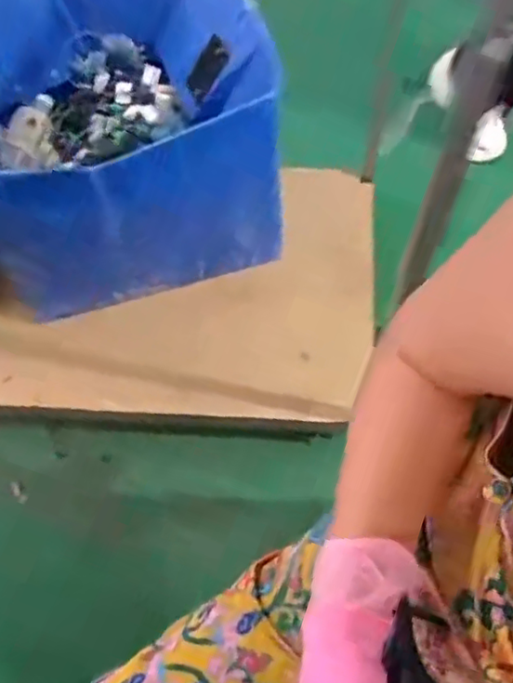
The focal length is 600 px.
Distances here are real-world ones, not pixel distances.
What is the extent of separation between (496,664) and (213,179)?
2.696ft

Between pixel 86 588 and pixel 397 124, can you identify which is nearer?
pixel 86 588

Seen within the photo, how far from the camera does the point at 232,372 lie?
42.86 inches

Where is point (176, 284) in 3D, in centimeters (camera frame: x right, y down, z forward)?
(-15.5, -10.7, 116.6)

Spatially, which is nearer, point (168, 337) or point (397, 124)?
point (168, 337)

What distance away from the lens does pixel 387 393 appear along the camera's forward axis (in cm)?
38.0

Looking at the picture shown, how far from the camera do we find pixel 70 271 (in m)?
1.069

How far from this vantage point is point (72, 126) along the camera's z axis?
1.154 meters

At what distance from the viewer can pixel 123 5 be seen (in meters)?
1.119

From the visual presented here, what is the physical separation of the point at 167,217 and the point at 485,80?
2.837ft

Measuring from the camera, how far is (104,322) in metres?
1.114

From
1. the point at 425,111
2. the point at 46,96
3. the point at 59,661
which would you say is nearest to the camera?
the point at 59,661

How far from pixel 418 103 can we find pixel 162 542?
4.212 feet

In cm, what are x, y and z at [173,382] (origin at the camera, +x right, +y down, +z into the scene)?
(-15.2, 7.7, 109.0)

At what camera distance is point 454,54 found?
1322 mm

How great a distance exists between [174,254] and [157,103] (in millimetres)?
271

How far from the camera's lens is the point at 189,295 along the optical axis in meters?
1.125

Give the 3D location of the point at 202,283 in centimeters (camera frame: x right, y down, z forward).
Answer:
(-10.2, -10.6, 113.9)

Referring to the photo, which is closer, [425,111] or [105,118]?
[105,118]

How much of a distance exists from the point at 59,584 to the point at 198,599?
25.5cm

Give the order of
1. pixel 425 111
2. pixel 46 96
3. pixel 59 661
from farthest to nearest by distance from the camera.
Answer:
pixel 425 111, pixel 46 96, pixel 59 661

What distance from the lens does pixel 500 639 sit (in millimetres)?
347

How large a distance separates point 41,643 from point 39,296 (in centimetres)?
61.7
